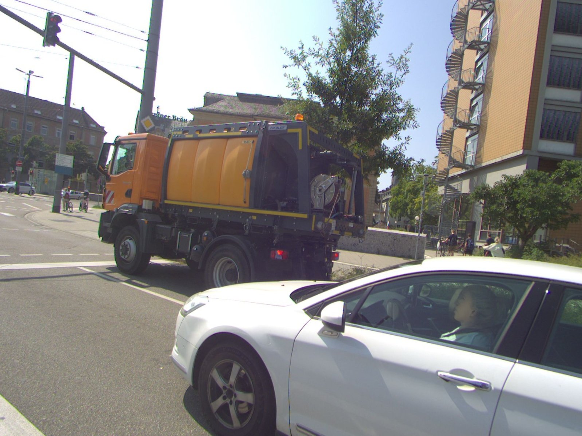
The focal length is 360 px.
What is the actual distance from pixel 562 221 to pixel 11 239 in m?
26.1

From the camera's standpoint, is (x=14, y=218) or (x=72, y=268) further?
(x=14, y=218)

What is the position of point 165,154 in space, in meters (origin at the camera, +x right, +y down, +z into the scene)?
(-2.82, -1.39, 8.25)

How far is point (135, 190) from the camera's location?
7858 mm

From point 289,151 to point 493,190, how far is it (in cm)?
2299

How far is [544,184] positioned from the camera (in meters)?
20.8

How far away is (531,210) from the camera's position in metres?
20.7

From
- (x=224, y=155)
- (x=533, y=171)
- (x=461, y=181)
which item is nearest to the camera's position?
(x=224, y=155)

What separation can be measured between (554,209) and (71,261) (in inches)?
915

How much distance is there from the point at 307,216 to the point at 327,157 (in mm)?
2273

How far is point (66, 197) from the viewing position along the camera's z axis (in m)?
26.3

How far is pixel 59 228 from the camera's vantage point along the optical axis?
16261mm

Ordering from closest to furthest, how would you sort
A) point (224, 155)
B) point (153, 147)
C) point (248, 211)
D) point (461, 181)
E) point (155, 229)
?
point (248, 211) < point (224, 155) < point (155, 229) < point (153, 147) < point (461, 181)

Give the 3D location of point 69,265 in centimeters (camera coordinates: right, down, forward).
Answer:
(-486, 100, 807)

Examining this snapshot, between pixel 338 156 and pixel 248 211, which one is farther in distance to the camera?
pixel 338 156

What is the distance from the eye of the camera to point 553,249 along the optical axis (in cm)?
2246

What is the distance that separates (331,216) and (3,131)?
86667 mm

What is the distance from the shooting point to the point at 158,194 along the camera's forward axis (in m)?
8.17

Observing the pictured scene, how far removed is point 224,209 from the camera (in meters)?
6.27

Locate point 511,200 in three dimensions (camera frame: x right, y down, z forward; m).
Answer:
(14.35, -1.14, 22.81)

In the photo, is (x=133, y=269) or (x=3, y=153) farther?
(x=3, y=153)

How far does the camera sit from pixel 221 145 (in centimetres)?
653

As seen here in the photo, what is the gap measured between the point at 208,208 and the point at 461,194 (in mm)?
31569
